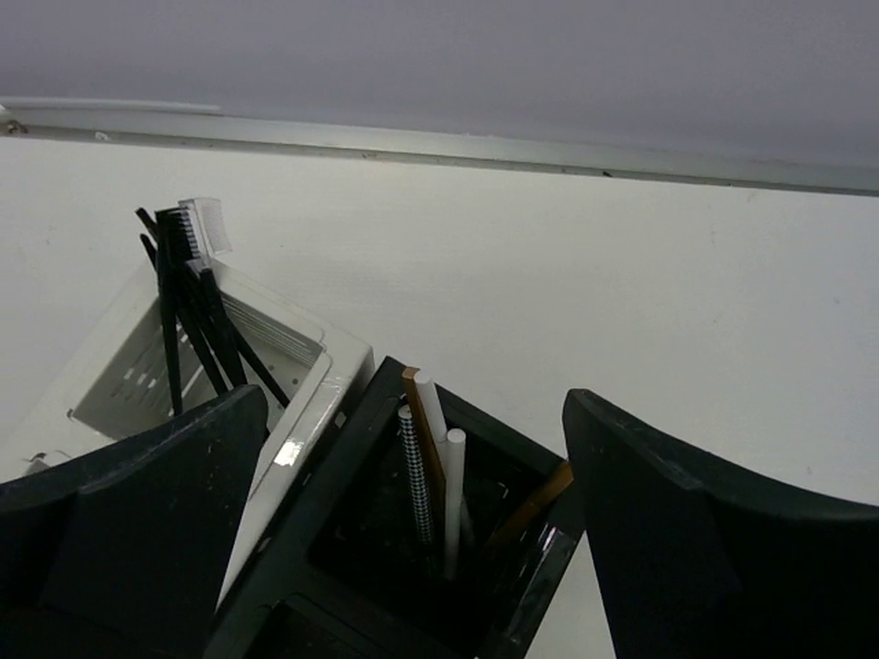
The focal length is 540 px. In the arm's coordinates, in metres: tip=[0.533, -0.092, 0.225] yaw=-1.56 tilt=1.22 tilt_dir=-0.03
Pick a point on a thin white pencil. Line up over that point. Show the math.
Thin white pencil: at (456, 445)
Going straight down, the gripper lands at: (402, 443)
Offset right in the picture: about 0.022 m
Offset up in the picture: about -0.003 m
Picture right, in the arm's axes = (cos(yaw), sin(yaw)) = (cos(-1.56), sin(-1.56)) = (0.011, -1.000)
Picture up, in the arm's axes = (-sin(yaw), cos(yaw)) = (1.000, 0.011)
Move = offset right * picture right + offset up * picture up = 0.022 * (0.011, -1.000) + (-0.003) * (1.000, 0.011) = (-0.003, -0.022) m
Goal = tip + move = (0.533, -0.092) + (-0.003, -0.022) = (0.530, -0.114) m
Distance to move = sqrt((-0.003)^2 + (-0.022)^2) = 0.022 m
Lined up to begin with (within 0.02 m)? 0.022 >= 0.02, so no
